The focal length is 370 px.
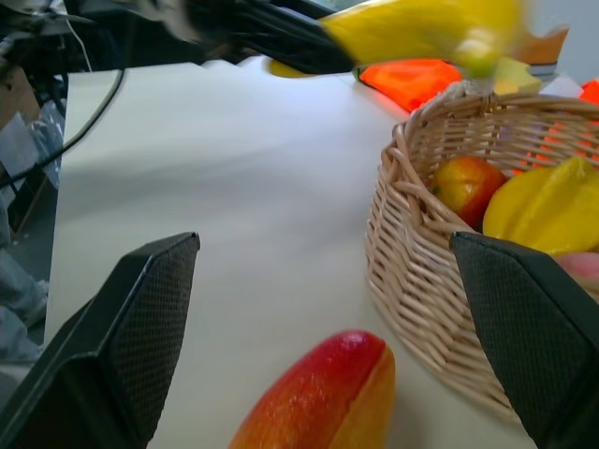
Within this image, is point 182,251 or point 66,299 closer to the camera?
point 182,251

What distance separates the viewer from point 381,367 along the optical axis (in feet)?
0.519

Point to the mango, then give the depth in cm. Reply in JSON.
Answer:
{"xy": [319, 401], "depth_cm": 14.2}

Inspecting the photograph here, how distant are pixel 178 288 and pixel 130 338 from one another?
2.3 cm

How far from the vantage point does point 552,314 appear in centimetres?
6.4

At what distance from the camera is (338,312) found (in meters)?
0.237

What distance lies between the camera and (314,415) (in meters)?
0.138

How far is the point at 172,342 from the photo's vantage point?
0.080m

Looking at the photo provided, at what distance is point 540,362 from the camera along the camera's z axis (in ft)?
0.218

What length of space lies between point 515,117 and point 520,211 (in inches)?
3.24

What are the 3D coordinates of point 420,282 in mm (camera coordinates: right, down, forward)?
(63, 30, 187)

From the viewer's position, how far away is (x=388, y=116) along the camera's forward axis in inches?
19.29

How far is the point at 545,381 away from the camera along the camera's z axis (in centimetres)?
6.5

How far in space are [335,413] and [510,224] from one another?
0.171 m

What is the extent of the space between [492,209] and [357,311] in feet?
0.384

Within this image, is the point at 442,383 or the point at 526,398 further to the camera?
the point at 442,383

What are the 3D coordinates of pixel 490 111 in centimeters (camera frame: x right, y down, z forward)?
(14.4, -8.2, 27.1)

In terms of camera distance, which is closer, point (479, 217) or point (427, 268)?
point (427, 268)
